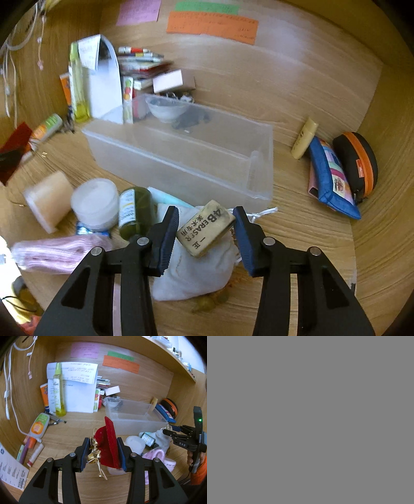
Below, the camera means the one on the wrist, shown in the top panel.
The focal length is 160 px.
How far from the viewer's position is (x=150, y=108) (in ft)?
0.99

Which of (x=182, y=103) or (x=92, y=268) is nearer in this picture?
(x=92, y=268)

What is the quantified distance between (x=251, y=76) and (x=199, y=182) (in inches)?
11.07

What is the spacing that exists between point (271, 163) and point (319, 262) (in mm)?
136

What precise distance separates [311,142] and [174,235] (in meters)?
0.34

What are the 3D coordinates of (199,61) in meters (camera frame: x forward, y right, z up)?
(0.305, -0.011, 0.253)

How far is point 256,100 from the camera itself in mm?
326

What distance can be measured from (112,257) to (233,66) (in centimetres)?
37.4

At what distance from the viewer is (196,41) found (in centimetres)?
27.0

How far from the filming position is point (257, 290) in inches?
5.36

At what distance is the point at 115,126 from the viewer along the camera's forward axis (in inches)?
9.48

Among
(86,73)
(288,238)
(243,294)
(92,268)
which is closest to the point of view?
(92,268)

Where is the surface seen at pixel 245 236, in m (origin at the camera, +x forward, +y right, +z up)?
(0.083, 0.024, -0.037)

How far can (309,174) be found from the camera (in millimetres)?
295

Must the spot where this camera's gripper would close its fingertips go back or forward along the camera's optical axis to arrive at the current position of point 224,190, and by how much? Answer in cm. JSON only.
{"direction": "forward", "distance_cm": 2.0}

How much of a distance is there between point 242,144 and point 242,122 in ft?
0.14

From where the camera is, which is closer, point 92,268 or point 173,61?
point 92,268

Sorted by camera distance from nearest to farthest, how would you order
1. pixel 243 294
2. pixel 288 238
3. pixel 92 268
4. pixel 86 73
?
pixel 92 268
pixel 243 294
pixel 288 238
pixel 86 73

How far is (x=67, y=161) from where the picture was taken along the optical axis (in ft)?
0.73

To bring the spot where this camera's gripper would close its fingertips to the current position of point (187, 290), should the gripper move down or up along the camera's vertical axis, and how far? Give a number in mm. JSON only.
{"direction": "down", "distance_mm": 70}

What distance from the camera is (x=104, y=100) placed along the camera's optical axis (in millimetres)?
297

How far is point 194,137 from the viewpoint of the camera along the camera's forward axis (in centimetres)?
31.0

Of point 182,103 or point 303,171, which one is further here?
point 303,171

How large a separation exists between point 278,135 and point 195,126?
0.21 m

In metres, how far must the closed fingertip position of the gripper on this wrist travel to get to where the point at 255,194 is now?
0.05

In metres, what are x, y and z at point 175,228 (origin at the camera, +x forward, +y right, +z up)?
(0.102, -0.020, -0.038)

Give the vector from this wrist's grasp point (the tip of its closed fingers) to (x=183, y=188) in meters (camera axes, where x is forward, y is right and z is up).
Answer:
(0.044, -0.024, 0.019)
